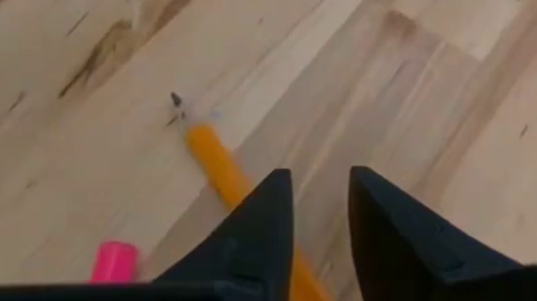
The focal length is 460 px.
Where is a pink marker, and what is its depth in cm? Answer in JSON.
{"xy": [112, 261], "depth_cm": 10.8}
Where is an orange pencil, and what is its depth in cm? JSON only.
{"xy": [237, 184], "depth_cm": 11.9}
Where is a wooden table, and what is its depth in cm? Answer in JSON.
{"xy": [3, 38], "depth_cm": 13.6}
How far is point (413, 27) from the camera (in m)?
0.147
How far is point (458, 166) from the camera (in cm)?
12.7
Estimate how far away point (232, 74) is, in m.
0.136
